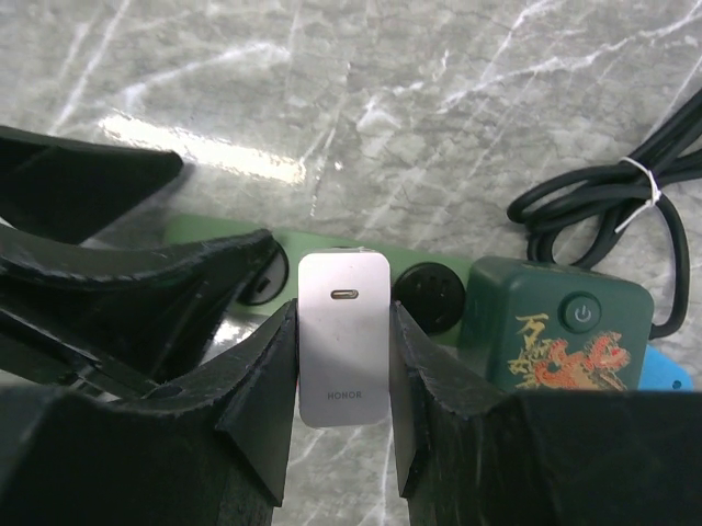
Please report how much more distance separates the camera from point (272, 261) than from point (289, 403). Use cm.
Depth difference is 9.2 centimetres.
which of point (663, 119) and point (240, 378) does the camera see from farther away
Point (663, 119) is further.
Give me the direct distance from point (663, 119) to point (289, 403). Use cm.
It comes to 28.2 centimetres.
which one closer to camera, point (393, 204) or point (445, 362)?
point (445, 362)
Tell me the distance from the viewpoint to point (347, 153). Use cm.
25.0 centimetres or so.
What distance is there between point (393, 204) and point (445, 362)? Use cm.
approx 17.0 centimetres
